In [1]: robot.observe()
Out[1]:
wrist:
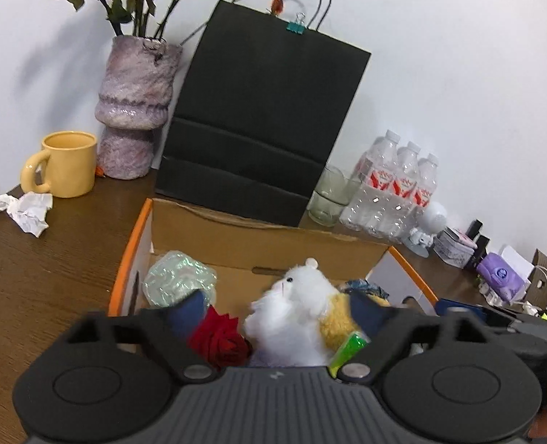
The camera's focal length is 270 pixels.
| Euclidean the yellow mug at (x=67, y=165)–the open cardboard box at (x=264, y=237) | 29 centimeters |
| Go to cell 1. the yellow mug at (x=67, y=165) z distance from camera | 29 centimeters |
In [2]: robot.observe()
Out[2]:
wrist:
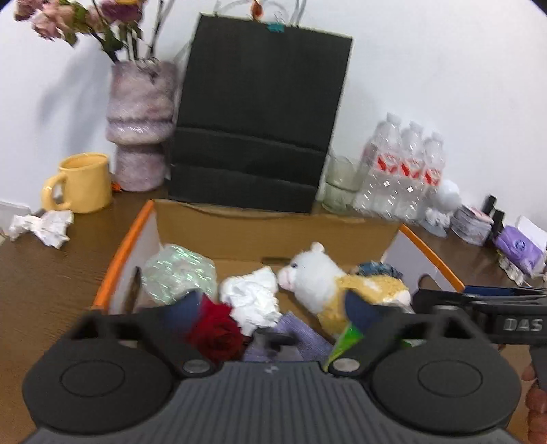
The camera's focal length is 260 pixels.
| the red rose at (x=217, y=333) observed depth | 16 centimeters |
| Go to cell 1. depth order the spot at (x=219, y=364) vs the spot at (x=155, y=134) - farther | The spot at (x=155, y=134) |
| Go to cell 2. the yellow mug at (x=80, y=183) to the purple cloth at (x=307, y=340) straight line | 38 centimeters |
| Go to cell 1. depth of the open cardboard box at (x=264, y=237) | 31 centimeters |
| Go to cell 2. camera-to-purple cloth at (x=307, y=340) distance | 21 centimeters |
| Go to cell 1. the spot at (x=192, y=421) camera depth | 4 centimeters |
